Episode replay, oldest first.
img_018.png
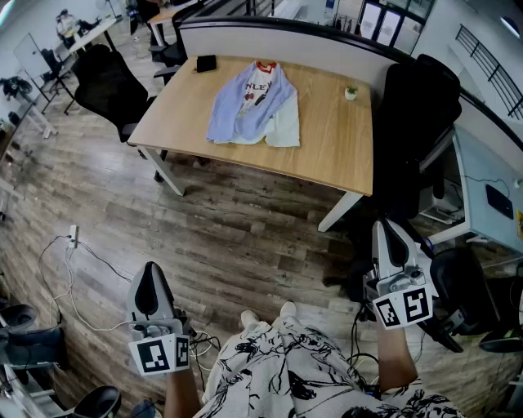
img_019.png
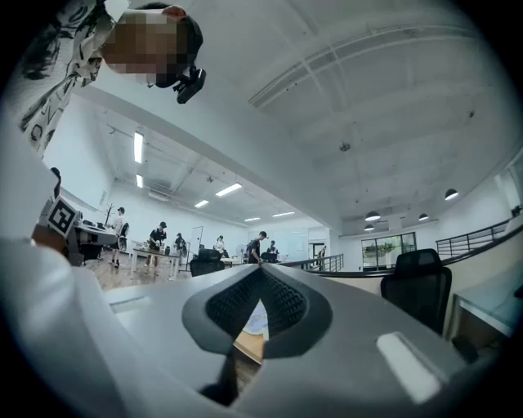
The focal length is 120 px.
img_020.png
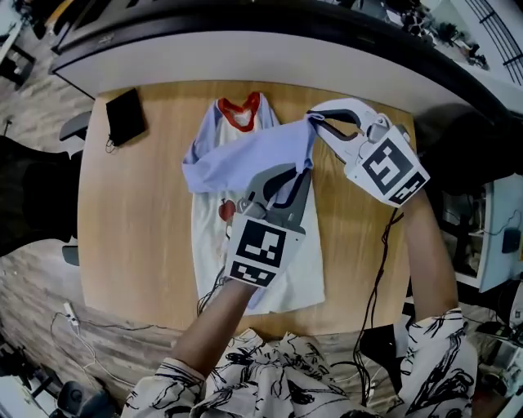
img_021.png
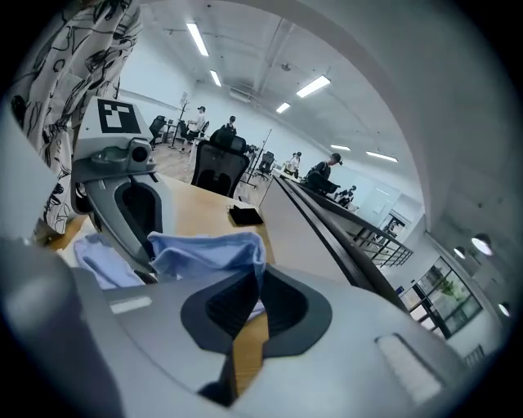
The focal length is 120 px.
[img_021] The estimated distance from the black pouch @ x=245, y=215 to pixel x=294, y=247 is 0.34 m.
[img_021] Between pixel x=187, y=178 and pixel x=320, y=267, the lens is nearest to pixel x=320, y=267.
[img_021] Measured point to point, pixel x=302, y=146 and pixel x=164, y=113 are 5.77 m apart.
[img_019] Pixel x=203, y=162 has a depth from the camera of 3.52 m.
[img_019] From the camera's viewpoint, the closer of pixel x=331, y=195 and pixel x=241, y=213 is pixel x=331, y=195.
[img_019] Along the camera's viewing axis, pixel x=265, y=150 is 1.86 m out.
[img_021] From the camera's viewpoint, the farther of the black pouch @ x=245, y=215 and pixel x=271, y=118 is pixel x=271, y=118.
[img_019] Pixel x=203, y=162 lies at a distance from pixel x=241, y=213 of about 3.60 m.
